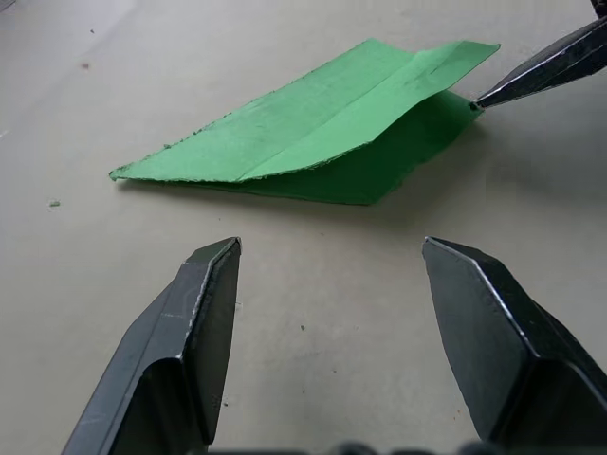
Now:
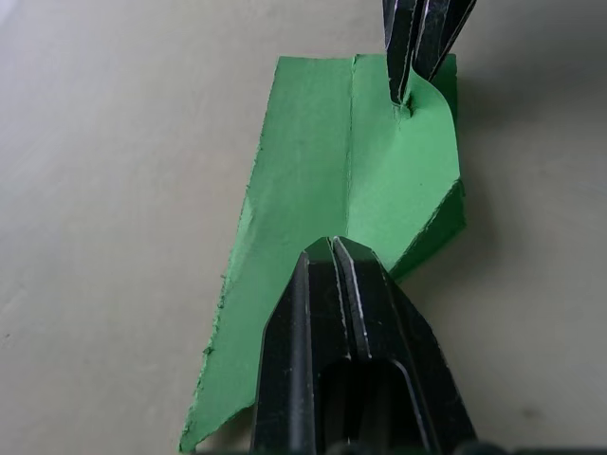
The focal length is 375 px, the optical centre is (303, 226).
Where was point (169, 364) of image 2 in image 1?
[284, 238]
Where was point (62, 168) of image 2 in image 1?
[216, 82]
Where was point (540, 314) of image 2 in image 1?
[569, 283]
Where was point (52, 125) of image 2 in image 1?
[213, 49]
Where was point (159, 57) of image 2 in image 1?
[307, 22]
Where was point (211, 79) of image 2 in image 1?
[346, 50]
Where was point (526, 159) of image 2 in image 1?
[585, 178]
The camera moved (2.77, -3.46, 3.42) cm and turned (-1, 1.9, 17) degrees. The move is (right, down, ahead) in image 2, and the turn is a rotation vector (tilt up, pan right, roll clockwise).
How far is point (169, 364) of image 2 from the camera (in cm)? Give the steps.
In image 1: (284, 238)
Lens distortion: small
Corrected for the turn = (284, 238) rotated by (1, -1.9, -17) degrees = (275, 238)
Shift in y = 238 - 364 = -126 px
Pixels from centre = 238 - 226 = 12 px
Depth = (focal length × move down - pixels from centre × move ahead) / shift = (375 × (-3.46) - 12 × 3.42) / (-126) = (-1297.5 - 41.04) / (-126) = -1338.54 / (-126) = 10.6 cm
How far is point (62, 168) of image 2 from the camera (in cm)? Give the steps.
In image 1: (216, 82)
Lens distortion: small
Corrected for the turn = (216, 82) rotated by (1, -1.9, -17) degrees = (162, 107)
Shift in x = 162 - 62 = 100 px
Pixels from centre = 162 - 303 = -141 px
Depth = (focal length × move right - pixels from centre × move ahead) / shift = (375 × 2.77 - (-141) × 3.42) / 100 = (1038.75 - (-482.22)) / 100 = 1520.97 / 100 = 15.2 cm
